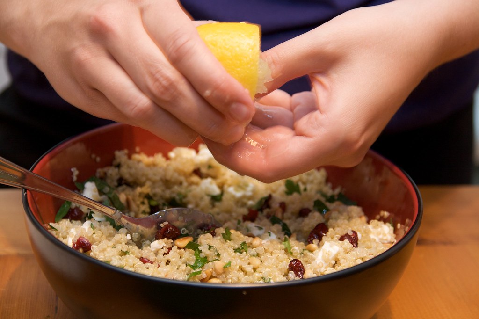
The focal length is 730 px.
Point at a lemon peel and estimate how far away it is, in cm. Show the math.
Pixel: (238, 53)
Edge pixels: (214, 22), (266, 91)
Size in pixels = sqrt((266 - 214)^2 + (91 - 22)^2) = 86 px
True size: about 5.8 cm
Depth = focal length * true size / size in pixels = 730 * 5.8 / 86 = 49.2 cm
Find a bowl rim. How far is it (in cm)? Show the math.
Pixel: (199, 284)
Edge pixels: (30, 221), (403, 246)
Size in pixels = sqrt((403 - 30)^2 + (246 - 221)^2) = 374 px
True size: about 24.0 cm
Depth = focal length * true size / size in pixels = 730 * 24.0 / 374 = 46.8 cm
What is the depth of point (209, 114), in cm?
48.4
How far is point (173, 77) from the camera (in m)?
0.467
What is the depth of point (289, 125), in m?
0.576
